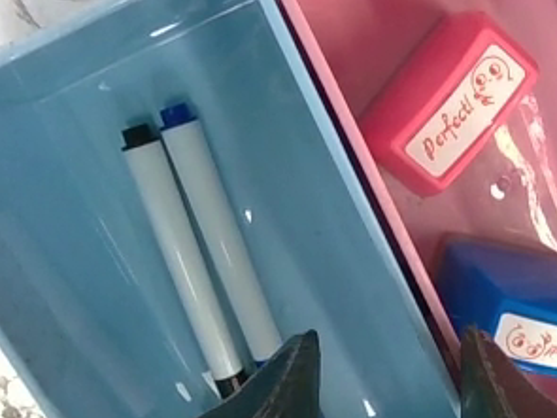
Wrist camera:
Q1. Tell me the distance from the viewpoint to pixel (327,356). I need it in cm. Number only.
A1. 21.8

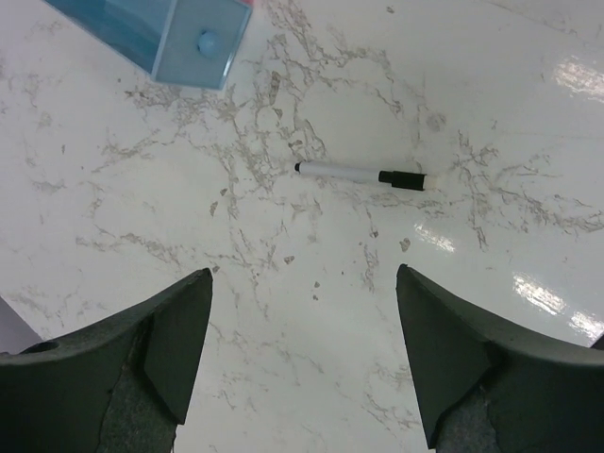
Q2. Tell me the distance from the viewpoint to pixel (65,43). I need it in cm. Number only.
A2. 40.5

